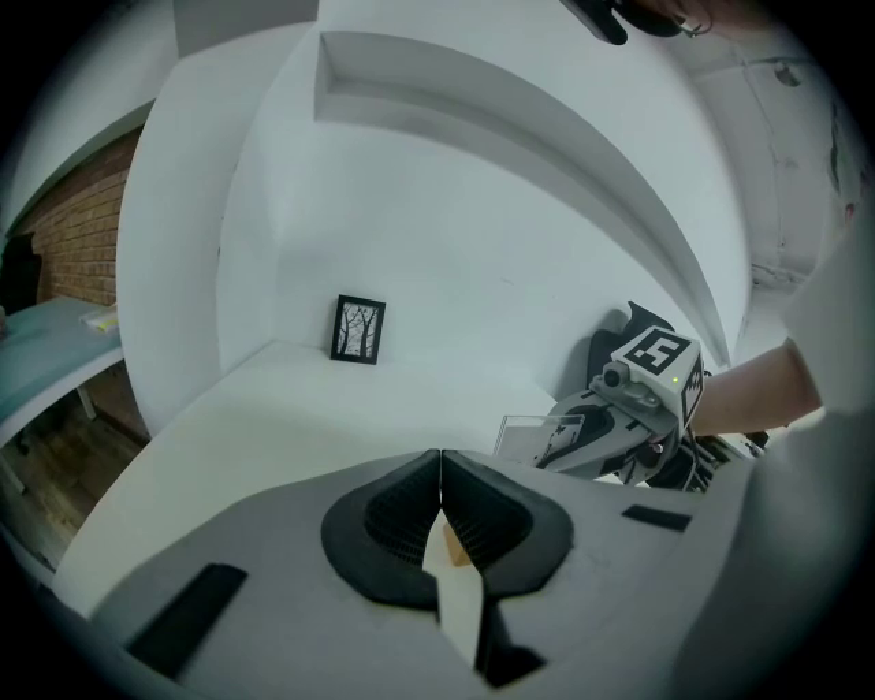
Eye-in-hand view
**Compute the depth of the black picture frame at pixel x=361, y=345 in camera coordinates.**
Around 19 inches.

